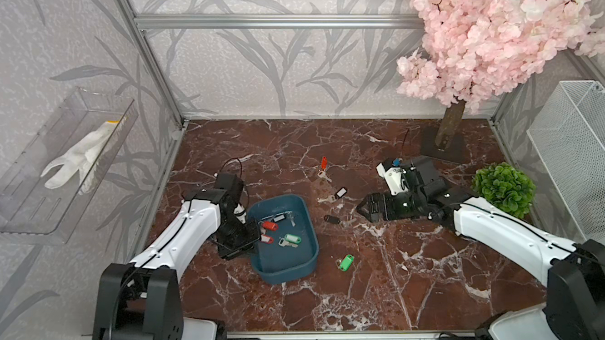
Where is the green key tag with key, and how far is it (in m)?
(345, 264), 0.888 m
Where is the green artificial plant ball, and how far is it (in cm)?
(504, 185), 87.7 cm
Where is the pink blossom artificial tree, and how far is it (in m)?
(490, 17), 0.629 m
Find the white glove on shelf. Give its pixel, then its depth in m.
(85, 158), 0.644 m
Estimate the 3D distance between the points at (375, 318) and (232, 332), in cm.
34.3
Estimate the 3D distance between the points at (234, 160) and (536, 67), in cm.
88.2
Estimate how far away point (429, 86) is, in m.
0.786
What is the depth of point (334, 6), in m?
0.953
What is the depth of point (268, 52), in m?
1.065
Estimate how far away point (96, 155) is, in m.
0.655
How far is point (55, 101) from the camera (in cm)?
71.1
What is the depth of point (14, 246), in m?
0.620
